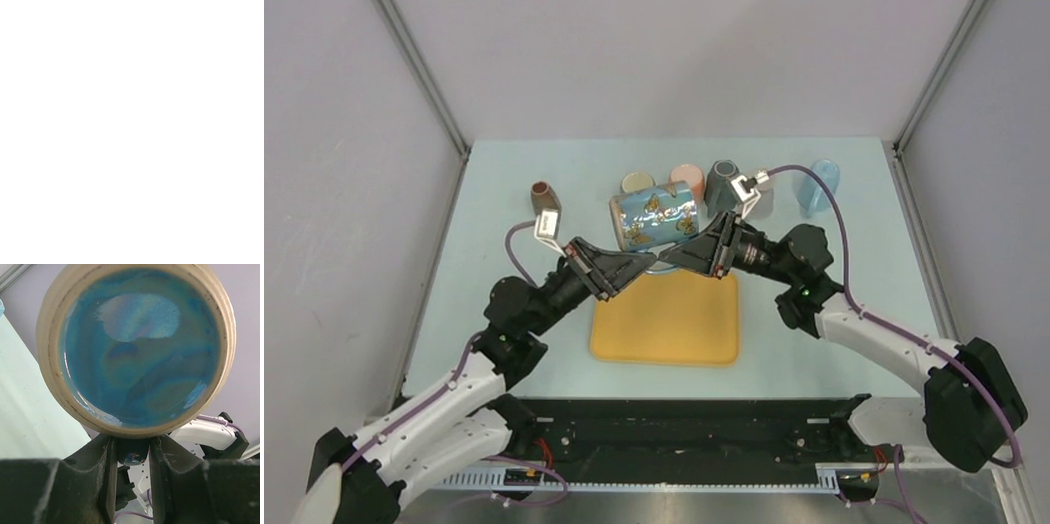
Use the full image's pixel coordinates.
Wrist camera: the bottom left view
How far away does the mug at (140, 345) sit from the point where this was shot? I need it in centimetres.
The depth is 9.3 centimetres.
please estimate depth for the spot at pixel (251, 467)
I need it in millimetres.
That's 32 millimetres.
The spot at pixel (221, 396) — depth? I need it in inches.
30.6 inches from the camera.
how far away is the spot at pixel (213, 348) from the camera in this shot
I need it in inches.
Close to 3.6 inches.
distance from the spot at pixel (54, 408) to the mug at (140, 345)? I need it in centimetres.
My estimate is 65.8 centimetres.
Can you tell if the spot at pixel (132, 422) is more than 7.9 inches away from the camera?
nope
